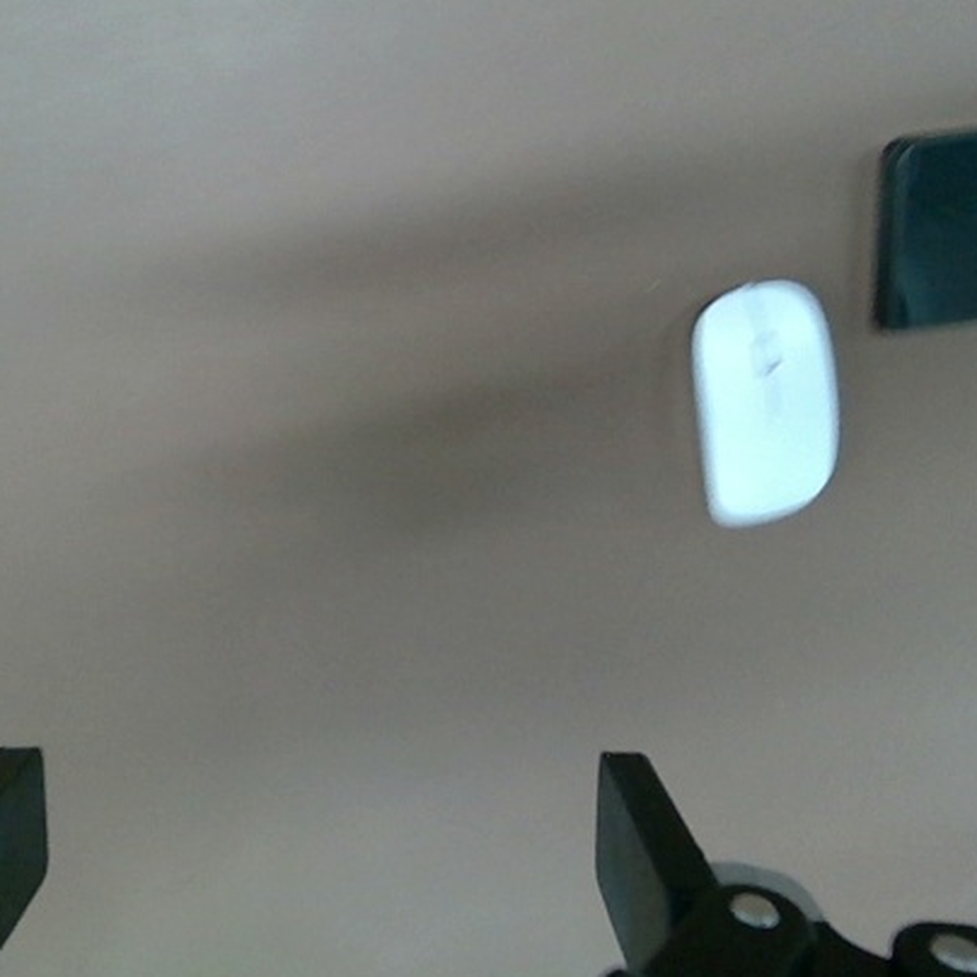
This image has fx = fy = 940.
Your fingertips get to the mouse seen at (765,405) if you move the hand 181 mm to the right, 46 mm up and 259 mm forward.
